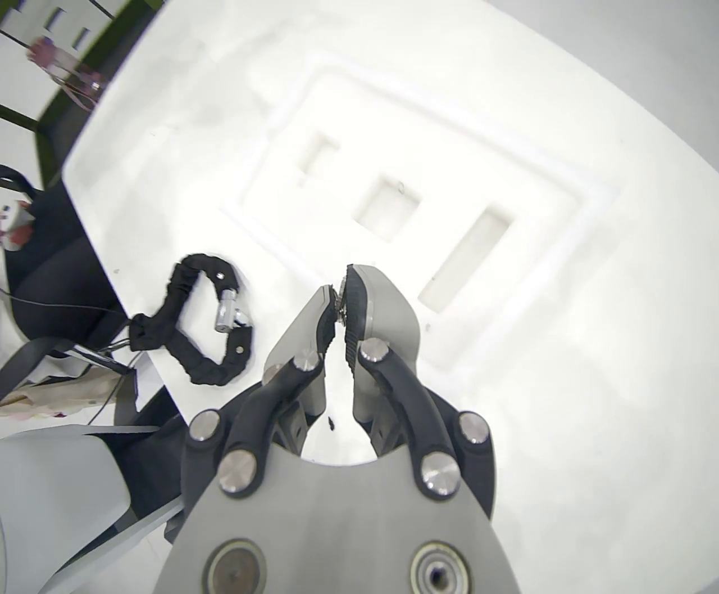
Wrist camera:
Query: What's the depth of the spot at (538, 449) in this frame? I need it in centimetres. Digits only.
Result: 22.7
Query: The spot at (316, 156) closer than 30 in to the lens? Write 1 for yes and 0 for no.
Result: 1
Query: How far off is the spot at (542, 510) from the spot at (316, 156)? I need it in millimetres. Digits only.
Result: 413
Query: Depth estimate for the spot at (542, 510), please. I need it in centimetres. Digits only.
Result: 22.2
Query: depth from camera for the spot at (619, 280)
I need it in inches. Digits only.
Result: 8.3
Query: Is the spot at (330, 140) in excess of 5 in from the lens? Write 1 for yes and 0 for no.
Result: 1
